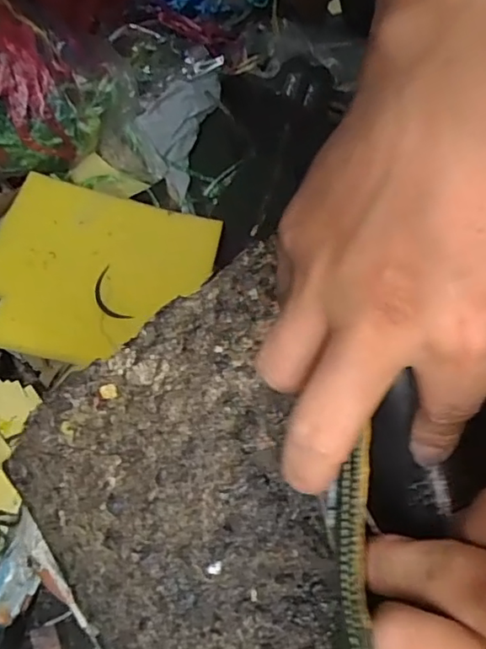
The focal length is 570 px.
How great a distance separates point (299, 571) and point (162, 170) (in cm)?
62.3

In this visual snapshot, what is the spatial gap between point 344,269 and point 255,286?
0.152 meters

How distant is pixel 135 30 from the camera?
74.9 centimetres

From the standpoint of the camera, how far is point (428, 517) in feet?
0.793

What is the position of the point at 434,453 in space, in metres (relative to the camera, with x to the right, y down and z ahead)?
(0.078, 0.053, 0.236)

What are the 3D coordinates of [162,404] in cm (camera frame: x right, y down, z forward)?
(-4.6, 4.6, 32.7)

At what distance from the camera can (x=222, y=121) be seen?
868mm

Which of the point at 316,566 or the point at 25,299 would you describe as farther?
the point at 25,299

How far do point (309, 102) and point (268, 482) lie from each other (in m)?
0.741

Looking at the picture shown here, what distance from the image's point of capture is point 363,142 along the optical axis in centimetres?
18.5

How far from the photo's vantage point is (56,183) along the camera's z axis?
2.403 feet

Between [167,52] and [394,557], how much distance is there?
756 millimetres

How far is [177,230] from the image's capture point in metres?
0.747

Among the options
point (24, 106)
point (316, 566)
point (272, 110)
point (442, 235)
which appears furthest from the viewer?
point (272, 110)

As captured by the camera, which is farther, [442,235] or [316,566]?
[316,566]

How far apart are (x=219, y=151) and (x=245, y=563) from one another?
72.4 centimetres

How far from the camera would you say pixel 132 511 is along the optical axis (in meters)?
0.316

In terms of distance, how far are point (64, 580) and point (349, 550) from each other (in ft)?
0.656

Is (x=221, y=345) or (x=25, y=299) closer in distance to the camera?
(x=221, y=345)

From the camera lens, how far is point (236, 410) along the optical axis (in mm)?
317

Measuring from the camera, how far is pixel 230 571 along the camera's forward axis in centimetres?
29.7

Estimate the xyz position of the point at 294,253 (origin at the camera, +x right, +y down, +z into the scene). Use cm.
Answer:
(1.8, -2.5, 20.0)

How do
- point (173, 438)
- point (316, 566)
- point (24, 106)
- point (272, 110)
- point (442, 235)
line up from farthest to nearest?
point (272, 110), point (24, 106), point (173, 438), point (316, 566), point (442, 235)
